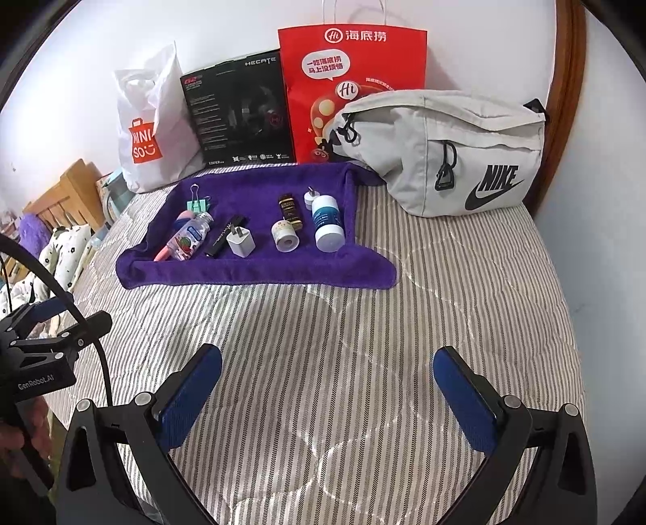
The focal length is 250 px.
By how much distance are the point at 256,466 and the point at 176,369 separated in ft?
0.457

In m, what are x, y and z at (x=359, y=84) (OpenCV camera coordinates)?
(0.048, -0.294, 0.300)

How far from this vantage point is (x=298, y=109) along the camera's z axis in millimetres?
352

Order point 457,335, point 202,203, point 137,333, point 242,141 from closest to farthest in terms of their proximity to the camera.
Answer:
point 457,335 → point 137,333 → point 202,203 → point 242,141

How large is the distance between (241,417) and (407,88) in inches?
19.45

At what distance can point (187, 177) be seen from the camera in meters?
0.476

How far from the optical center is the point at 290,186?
0.398 meters

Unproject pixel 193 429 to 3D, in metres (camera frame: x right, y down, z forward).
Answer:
(-0.140, 0.162, 0.193)

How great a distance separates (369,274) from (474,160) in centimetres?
21.5

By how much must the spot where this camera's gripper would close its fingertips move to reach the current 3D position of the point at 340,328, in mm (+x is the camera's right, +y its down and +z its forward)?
(12, 20, 129)

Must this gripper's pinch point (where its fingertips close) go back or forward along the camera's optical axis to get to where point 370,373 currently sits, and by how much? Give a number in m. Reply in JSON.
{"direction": "forward", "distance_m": 0.098}

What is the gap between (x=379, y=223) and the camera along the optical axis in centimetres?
34.5

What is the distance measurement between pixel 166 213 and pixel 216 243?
14.8 cm

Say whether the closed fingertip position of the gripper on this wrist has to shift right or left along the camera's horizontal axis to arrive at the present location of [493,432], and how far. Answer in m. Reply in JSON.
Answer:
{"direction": "right", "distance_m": 0.051}

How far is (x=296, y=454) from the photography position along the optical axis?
18.2 cm

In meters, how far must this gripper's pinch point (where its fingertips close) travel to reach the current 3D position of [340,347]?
0.123

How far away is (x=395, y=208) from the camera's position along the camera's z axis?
363 mm

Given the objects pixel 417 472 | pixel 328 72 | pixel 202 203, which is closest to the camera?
pixel 417 472

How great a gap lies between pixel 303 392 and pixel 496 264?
0.302m

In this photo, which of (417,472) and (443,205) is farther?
(443,205)

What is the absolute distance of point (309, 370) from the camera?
0.763 feet

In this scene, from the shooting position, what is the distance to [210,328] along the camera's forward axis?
0.264 meters

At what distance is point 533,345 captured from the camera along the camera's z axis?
21.9cm

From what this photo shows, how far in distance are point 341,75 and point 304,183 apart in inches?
7.65

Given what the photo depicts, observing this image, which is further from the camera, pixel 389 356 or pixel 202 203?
pixel 202 203

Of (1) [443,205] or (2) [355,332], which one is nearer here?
(2) [355,332]

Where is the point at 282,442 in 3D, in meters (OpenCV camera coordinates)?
(-0.042, 0.155, 0.190)
